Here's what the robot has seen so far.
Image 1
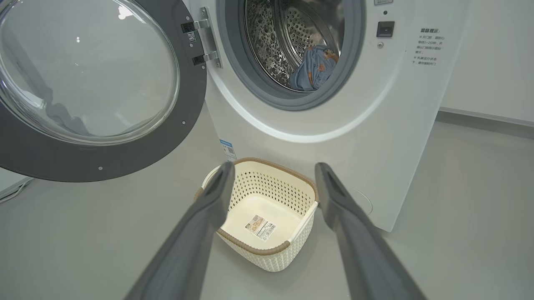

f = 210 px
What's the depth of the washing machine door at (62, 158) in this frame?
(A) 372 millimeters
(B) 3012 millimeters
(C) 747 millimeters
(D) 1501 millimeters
(A) 372 millimeters
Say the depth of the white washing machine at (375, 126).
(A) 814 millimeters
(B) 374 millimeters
(B) 374 millimeters
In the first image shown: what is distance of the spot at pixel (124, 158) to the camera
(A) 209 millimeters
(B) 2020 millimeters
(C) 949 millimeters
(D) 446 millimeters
(D) 446 millimeters
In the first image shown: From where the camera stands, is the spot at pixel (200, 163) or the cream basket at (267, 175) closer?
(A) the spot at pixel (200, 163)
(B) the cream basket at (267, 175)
(B) the cream basket at (267, 175)
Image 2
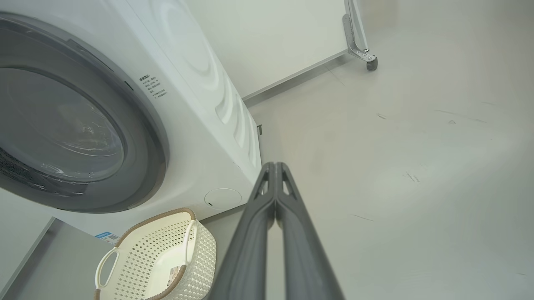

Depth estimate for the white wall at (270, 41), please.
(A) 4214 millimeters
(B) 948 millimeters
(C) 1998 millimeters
(B) 948 millimeters
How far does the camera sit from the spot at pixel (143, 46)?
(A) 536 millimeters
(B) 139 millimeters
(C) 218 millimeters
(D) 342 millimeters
(D) 342 millimeters
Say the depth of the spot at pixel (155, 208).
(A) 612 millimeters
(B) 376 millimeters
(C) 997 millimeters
(A) 612 millimeters
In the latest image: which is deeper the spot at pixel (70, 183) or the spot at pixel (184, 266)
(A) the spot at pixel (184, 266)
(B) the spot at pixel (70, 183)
(B) the spot at pixel (70, 183)
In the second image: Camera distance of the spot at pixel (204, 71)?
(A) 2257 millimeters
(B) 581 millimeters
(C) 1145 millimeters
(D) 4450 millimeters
(B) 581 millimeters
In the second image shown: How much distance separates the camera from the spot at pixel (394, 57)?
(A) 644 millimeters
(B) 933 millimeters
(B) 933 millimeters
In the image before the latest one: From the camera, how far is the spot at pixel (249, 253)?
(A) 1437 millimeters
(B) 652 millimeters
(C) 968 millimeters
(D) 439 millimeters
(D) 439 millimeters
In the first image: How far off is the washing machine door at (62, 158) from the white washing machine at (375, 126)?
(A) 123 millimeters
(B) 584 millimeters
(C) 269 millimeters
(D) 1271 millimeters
(B) 584 millimeters
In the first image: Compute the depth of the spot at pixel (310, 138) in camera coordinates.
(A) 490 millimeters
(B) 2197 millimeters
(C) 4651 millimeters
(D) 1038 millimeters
(A) 490 millimeters
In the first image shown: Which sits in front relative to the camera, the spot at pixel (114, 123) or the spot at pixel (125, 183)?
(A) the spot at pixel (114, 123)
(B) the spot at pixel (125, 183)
(A) the spot at pixel (114, 123)
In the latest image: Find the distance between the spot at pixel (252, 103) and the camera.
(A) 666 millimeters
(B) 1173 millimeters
(B) 1173 millimeters
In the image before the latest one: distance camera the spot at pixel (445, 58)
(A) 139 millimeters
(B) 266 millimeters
(B) 266 millimeters
